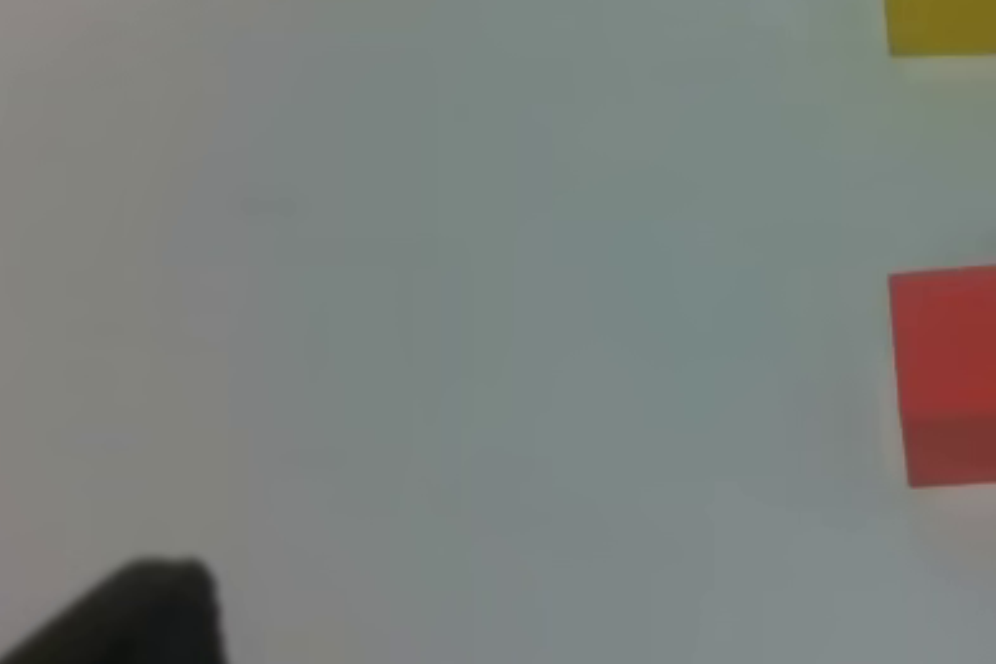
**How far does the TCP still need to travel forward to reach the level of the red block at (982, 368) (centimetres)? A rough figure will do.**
Roughly 22 cm.

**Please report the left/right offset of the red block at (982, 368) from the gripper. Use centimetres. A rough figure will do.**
7 cm right.

